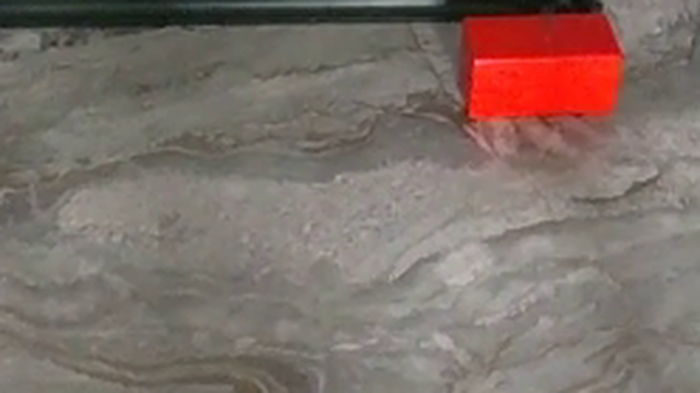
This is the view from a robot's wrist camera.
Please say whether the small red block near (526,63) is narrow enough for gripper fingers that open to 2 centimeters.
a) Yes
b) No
b
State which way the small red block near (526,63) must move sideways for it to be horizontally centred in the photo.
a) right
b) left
b
